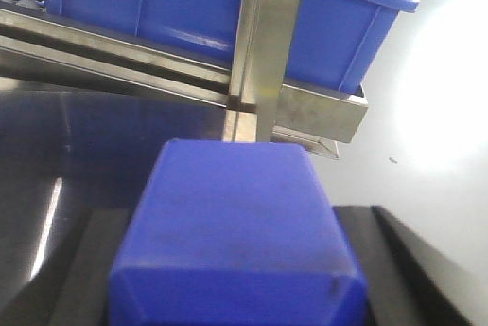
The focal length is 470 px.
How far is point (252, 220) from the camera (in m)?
0.10
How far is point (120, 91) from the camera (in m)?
0.59
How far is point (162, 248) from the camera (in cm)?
8.6
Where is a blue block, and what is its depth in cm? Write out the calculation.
Pixel: (235, 263)
Endpoints: (121, 247), (349, 247)
Span in the image = 349 - 121 = 228 px
Actual span ≈ 4.2 cm
Depth = focal length * actual span / span in the image = 470 * 4.2 / 228 = 8.7 cm
